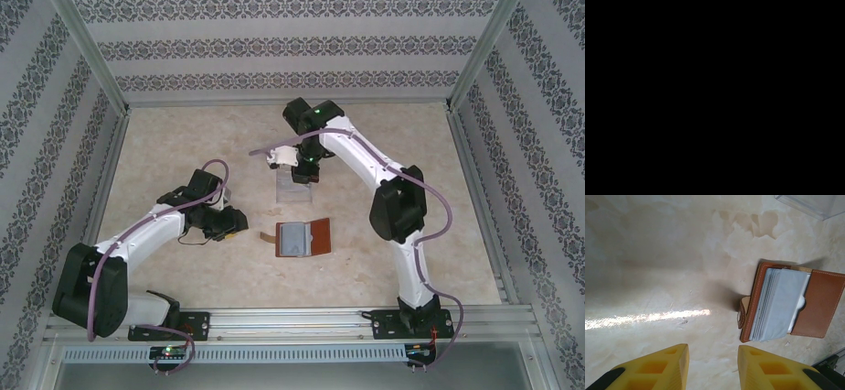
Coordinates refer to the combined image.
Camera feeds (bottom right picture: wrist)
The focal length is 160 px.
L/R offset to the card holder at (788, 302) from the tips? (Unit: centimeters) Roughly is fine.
right 10 centimeters
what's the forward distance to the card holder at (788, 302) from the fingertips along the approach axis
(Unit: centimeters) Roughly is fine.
~11 centimeters
